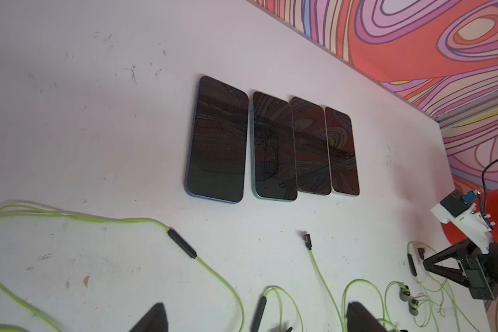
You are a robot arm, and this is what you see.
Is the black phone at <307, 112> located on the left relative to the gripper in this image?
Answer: nope
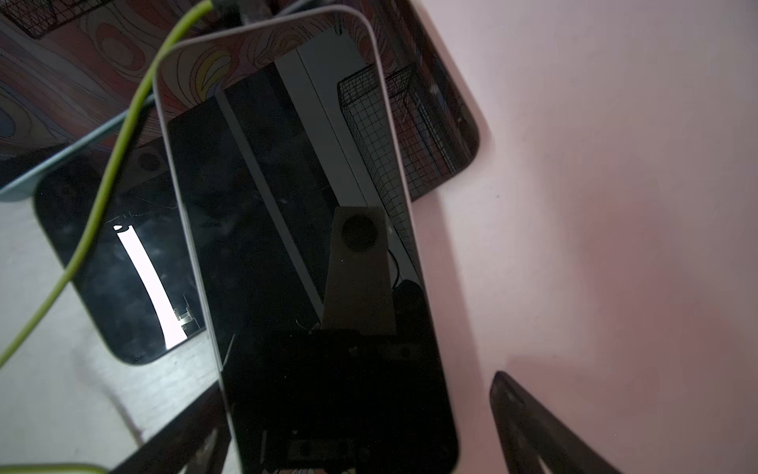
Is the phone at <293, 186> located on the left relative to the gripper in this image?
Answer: yep
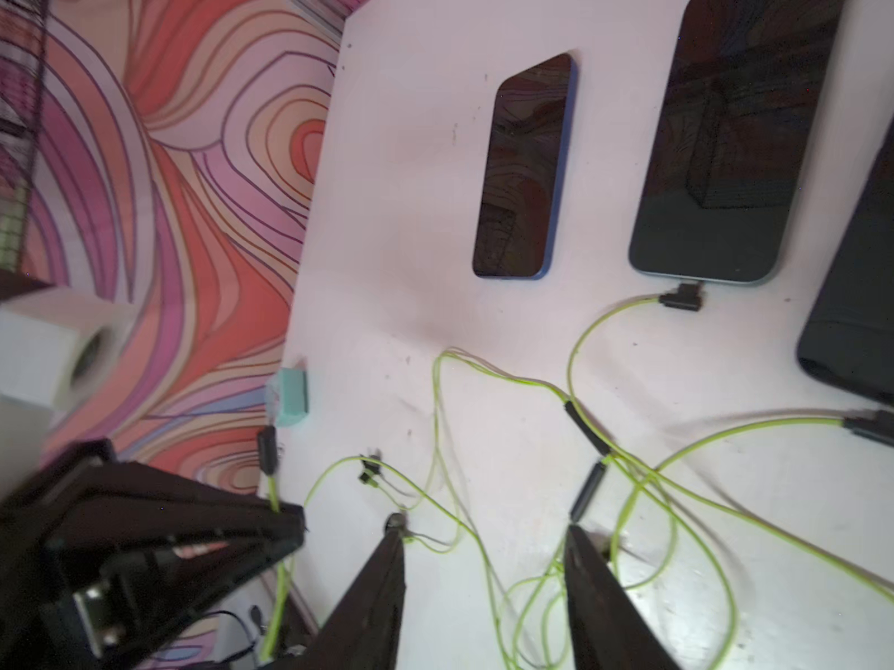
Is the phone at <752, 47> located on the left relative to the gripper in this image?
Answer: nope
